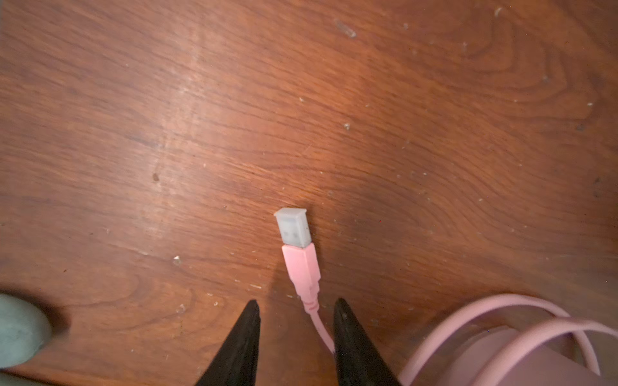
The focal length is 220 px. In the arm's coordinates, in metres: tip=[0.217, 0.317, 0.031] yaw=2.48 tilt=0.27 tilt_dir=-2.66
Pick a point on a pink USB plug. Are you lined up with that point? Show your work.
Pink USB plug: pixel (299, 248)
Spot straight below the gripper: (289, 282)
Gap right in the image ≈ 0.005 m
Gap up in the image ≈ 0.020 m
Image right, in the arm's axes = (cos(yaw), sin(yaw)) = (cos(2.48), sin(2.48)) = (-0.789, 0.614)
Image up, in the arm's axes = (-sin(yaw), cos(yaw)) = (-0.614, -0.789)
Move = gap right × image right + gap up × image up = 0.005 × (-0.789, 0.614) + 0.020 × (-0.614, -0.789) = (-0.016, -0.013) m
Target = tip + move = (0.217, 0.317) + (-0.016, -0.013) = (0.201, 0.304) m
Distance to move = √((-0.016)² + (-0.013)²) = 0.021 m
Lined up (within 0.02 m)? 0.021 ≥ 0.02, so no
